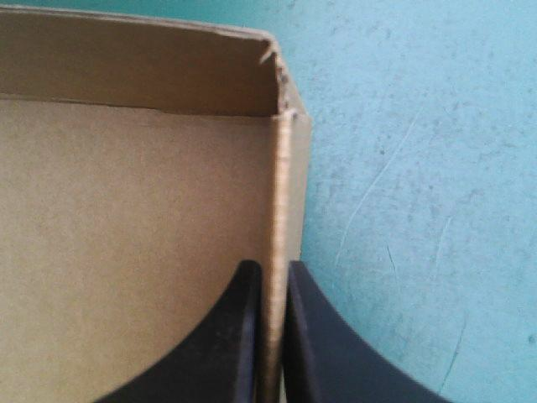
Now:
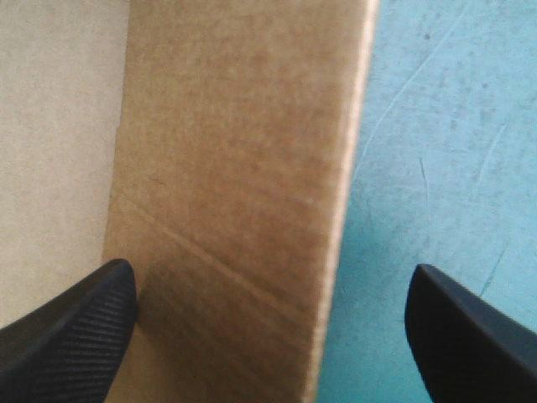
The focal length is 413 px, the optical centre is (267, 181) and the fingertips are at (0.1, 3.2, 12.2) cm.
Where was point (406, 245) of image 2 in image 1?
[384, 321]
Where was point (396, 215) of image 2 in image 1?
[372, 295]
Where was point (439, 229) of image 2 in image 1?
[409, 306]
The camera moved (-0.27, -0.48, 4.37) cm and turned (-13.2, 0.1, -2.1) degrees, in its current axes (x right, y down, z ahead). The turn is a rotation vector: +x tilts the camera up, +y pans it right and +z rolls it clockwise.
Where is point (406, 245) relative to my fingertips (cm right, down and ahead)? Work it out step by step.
In image 1: (384, 321)
Lens distortion: small
Without the rotation = (384, 321) rotated by (13.2, -0.1, 2.1) degrees = (374, 225)
Disparity in x = 374 - 406 = -32 px
Pixels from centre = 374 - 267 = 107 px
Depth = (focal length · move right - pixels from centre · move ahead) / disparity = (413 · (-0.27) - 107 · 4.37) / (-32) = (-111.51 - 467.59) / (-32) = -579.1 / (-32) = 18.1 cm
Right of the camera = (x - centre x) · depth / focal length = (406 - 267) · 18.1 / 413 = 6.1 cm
Down from the camera = (y - centre y) · depth / focal length = (245 - 181) · 18.1 / 413 = 2.8 cm
Offset = (right, down, depth) - fingertips = (6.1, 2.8, 18.1) - (0.1, 3.2, 12.2) = (6.0, -0.4, 5.9) cm
Would the fingertips close on that exact spot? no
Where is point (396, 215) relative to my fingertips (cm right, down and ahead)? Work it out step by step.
In image 1: (372, 295)
Lens distortion: small
Without the rotation = (372, 295) rotated by (13.2, -0.1, 2.1) degrees = (365, 201)
Disparity in x = 365 - 396 = -31 px
Pixels from centre = 365 - 267 = 98 px
Depth = (focal length · move right - pixels from centre · move ahead) / disparity = (413 · (-0.27) - 98 · 4.37) / (-31) = (-111.51 - 428.26) / (-31) = -539.77 / (-31) = 17.4 cm
Right of the camera = (x - centre x) · depth / focal length = (396 - 267) · 17.4 / 413 = 5.4 cm
Down from the camera = (y - centre y) · depth / focal length = (215 - 181) · 17.4 / 413 = 1.4 cm
Offset = (right, down, depth) - fingertips = (5.4, 1.4, 17.4) - (0.1, 3.2, 12.2) = (5.3, -1.8, 5.2) cm
Would the fingertips close on that exact spot? no
